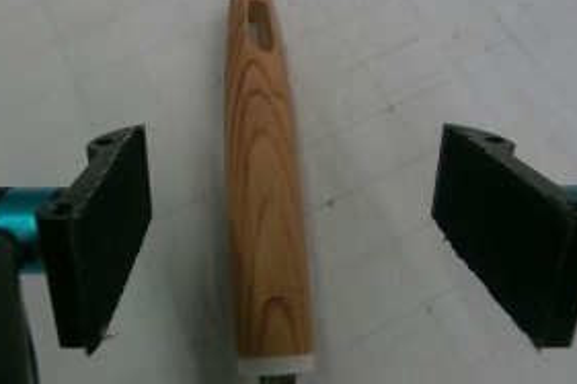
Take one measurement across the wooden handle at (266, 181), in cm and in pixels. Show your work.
Physical size ≈ 2.1 cm
Opposite edges: (226, 184), (299, 180)
Apparent size = √((299 − 226)² + (184 − 180)²) = 73 px
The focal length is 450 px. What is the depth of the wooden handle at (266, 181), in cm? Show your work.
Distance = focal length × physical size / apparent size = 450 × 2.1 / 73 = 12.9 cm
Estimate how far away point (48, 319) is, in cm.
13.1
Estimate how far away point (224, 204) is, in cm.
14.3
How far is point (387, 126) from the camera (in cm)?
15.1
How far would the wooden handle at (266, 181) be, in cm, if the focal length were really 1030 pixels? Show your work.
Distance = focal length × physical size / apparent size = 1030 × 2.1 / 73 = 29.6 cm
